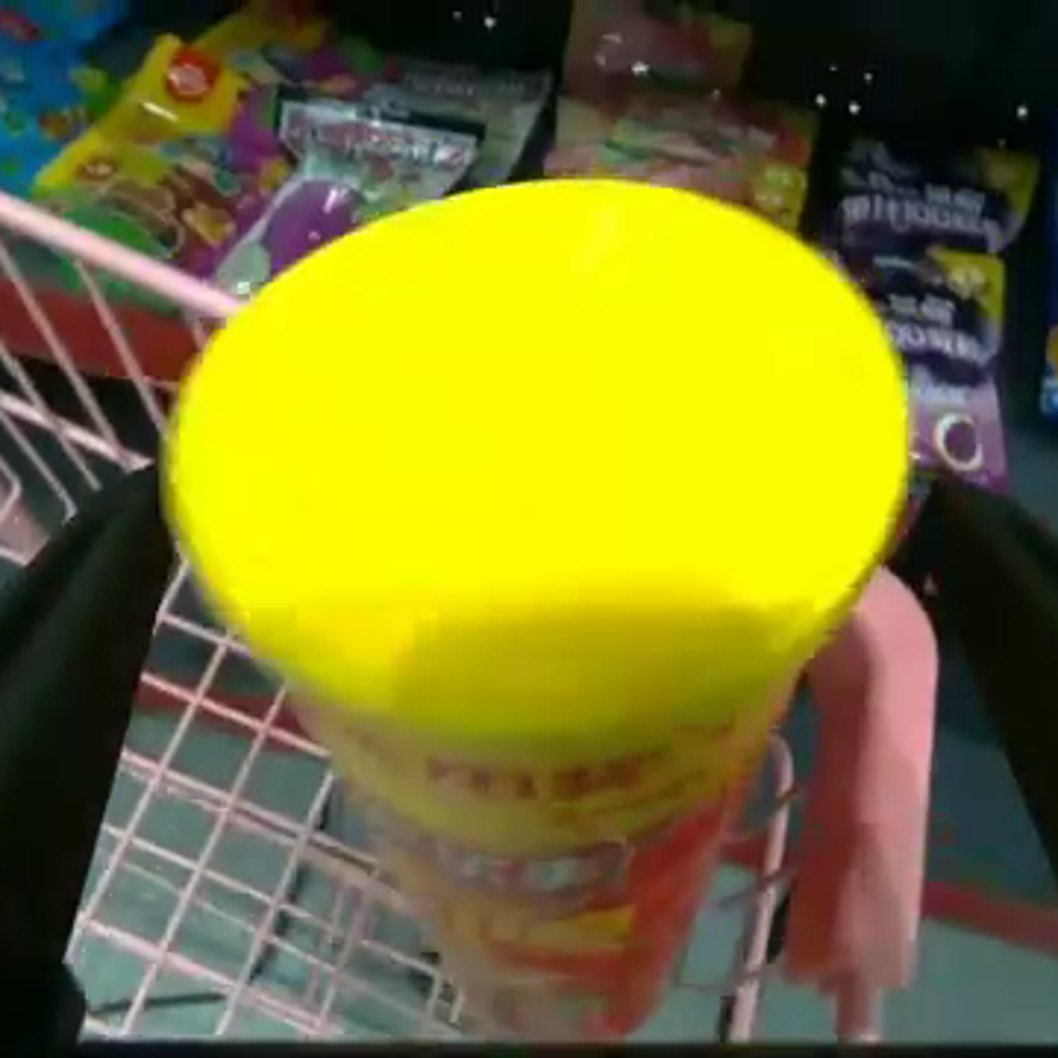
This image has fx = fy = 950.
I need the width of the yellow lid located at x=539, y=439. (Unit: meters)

0.072 meters.

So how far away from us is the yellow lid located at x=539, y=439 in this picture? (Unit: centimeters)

9.0 centimeters.

